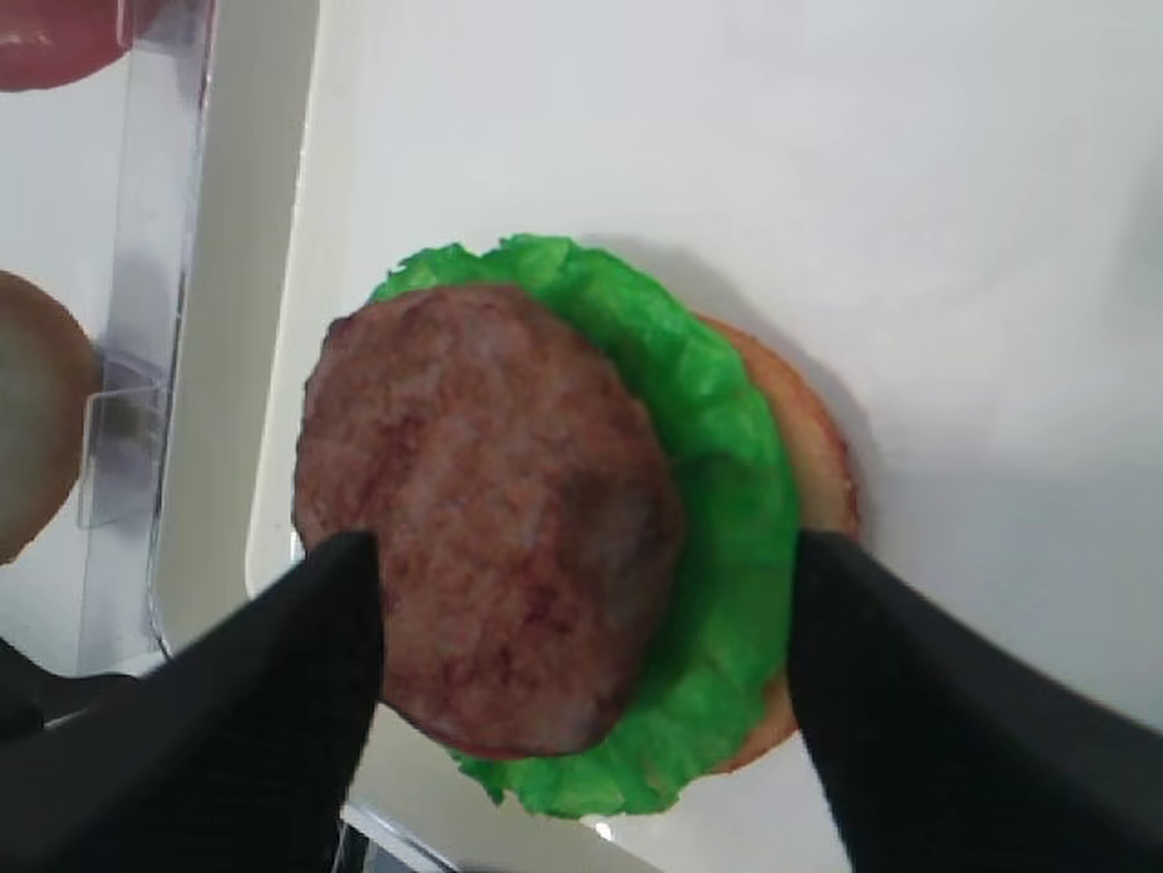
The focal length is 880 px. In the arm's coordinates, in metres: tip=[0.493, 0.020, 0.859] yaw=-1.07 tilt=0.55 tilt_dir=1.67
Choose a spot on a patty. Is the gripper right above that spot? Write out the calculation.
Patty: at (493, 511)
Going straight down, the gripper lands at: (676, 528)
Error right in the image ≈ -0.034 m
Error up in the image ≈ -0.002 m
Image right, in the arm's axes = (cos(yaw), sin(yaw)) = (cos(-1.07), sin(-1.07)) = (0.480, -0.877)
Image up, in the arm's axes = (-sin(yaw), cos(yaw)) = (0.877, 0.480)
Move = error right × image right + error up × image up = -0.034 × (0.480, -0.877) + (-0.002) × (0.877, 0.480) = (-0.018, 0.029) m
Target = tip + move = (0.493, 0.020) + (-0.018, 0.029) = (0.475, 0.049) m
Distance to move = √((-0.018)² + 0.029²) = 0.034 m
Lined up (within 0.02 m)? 0.034 ≥ 0.02, so no
